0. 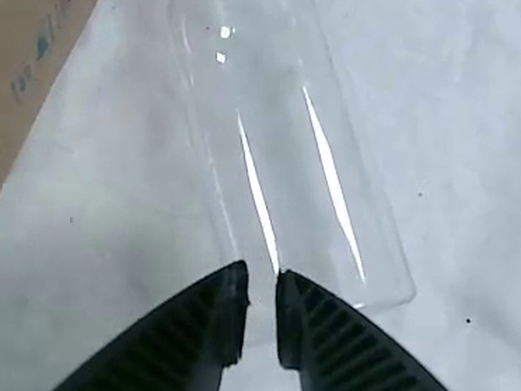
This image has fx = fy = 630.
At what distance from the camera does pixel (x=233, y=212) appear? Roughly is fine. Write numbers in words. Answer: Eighteen centimetres
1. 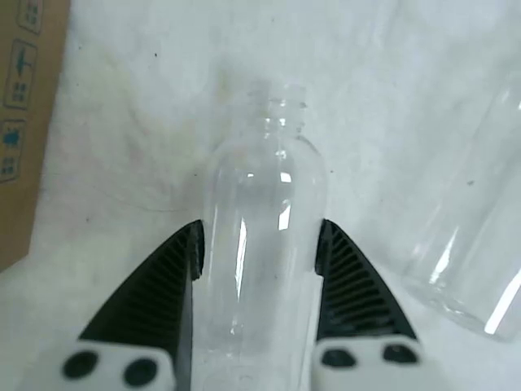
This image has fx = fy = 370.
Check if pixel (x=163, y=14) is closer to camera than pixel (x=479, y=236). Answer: Yes
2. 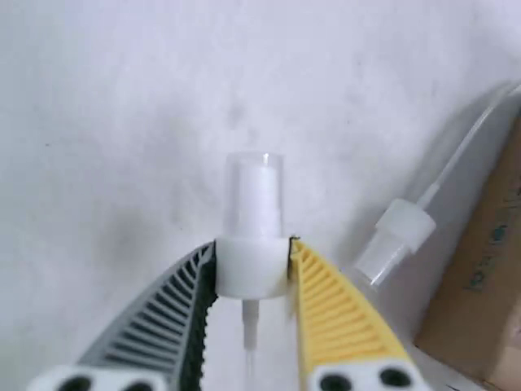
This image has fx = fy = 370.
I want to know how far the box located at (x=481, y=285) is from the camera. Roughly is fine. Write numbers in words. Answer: Fifteen centimetres
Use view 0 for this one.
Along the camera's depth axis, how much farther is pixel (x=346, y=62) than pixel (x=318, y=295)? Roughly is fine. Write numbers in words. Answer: Seven centimetres
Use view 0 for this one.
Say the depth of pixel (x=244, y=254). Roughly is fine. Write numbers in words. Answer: Eighteen centimetres
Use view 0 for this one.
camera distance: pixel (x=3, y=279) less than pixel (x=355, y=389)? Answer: No
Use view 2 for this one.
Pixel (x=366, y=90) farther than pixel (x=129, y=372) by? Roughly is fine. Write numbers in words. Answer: Twelve centimetres
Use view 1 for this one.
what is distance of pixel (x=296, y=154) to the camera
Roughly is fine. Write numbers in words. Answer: Fourteen centimetres
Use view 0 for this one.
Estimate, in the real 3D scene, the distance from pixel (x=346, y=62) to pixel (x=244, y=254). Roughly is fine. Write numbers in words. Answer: Seven centimetres
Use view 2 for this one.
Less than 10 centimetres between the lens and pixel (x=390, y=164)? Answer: No
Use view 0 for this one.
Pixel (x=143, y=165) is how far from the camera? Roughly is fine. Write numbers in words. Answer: Eighteen centimetres
